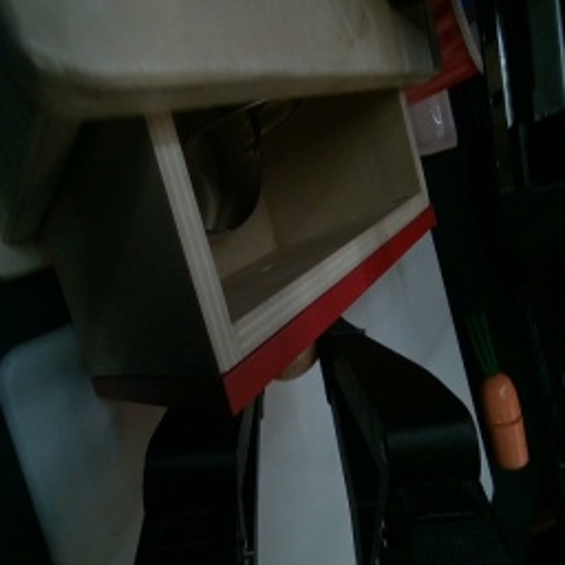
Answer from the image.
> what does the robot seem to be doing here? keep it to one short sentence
it seems to be opening or closing a small wooden drawer by its knob.
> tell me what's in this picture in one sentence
a black gripper is at the red-edged front of an open wooden drawer with a metallic item inside, and a toy carrot lies off to the right on a dark surface.
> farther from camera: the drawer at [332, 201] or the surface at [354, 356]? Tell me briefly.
The drawer at [332, 201], by depth.
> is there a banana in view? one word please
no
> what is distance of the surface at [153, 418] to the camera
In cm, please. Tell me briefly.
16.0 cm or so.
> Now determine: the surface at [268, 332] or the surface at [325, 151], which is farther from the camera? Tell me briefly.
The surface at [325, 151], it's more distant.
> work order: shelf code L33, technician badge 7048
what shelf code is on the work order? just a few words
shelf code L33
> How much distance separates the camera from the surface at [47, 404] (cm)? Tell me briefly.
It's 13.4 cm away.
